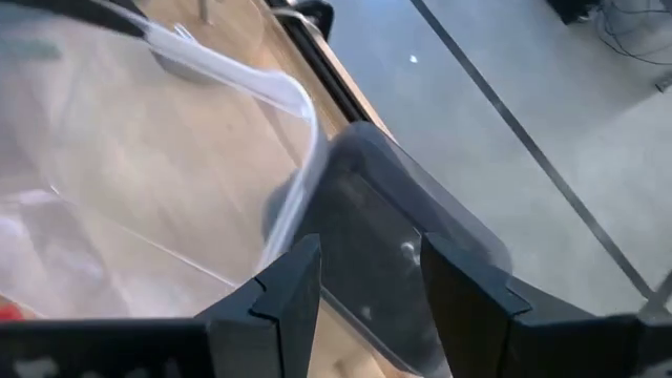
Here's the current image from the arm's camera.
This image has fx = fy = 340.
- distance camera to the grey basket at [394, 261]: 39.9 centimeters.
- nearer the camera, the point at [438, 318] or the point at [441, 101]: The point at [438, 318].
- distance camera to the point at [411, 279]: 39.4 centimeters.
